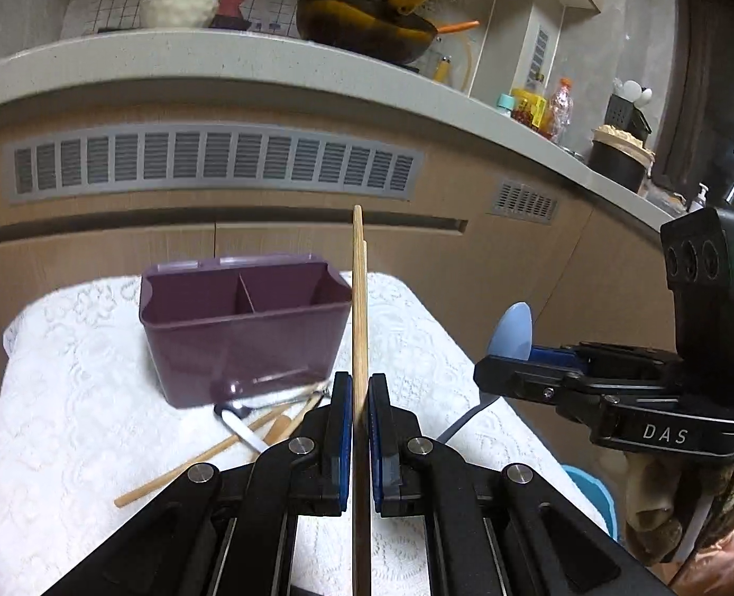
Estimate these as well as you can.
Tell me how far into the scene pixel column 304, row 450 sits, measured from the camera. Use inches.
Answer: roughly 3.1 inches
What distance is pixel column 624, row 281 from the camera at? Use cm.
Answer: roughly 64.2 centimetres
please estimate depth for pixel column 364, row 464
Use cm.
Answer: roughly 9.4 centimetres
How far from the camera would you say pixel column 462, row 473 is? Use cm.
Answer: roughly 6.8 centimetres
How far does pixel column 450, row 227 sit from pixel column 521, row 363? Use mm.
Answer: roughly 479 millimetres
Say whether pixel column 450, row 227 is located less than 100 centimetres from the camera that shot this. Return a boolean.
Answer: true
